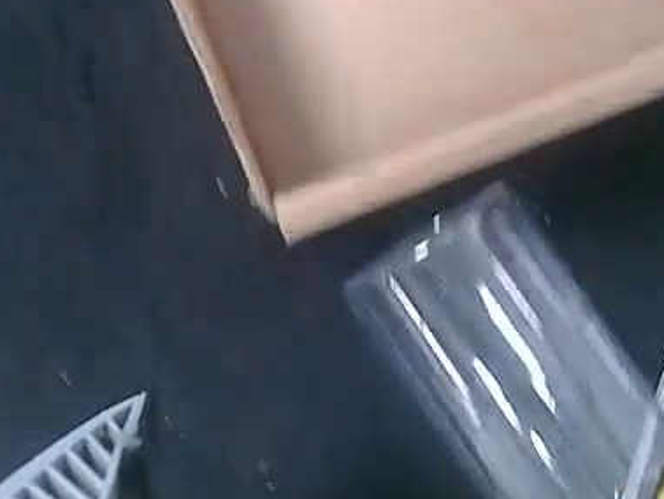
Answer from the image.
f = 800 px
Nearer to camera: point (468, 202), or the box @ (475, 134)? The box @ (475, 134)
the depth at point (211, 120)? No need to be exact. ~0.21 m
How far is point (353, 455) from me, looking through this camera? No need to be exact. ~0.21 m
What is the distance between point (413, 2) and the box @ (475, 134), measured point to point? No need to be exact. ~0.08 m
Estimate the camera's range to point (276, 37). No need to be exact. ~0.21 m
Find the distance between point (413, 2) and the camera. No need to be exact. ~0.21 m
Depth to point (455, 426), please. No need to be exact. ~0.21 m
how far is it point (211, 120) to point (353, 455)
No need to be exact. ~0.09 m
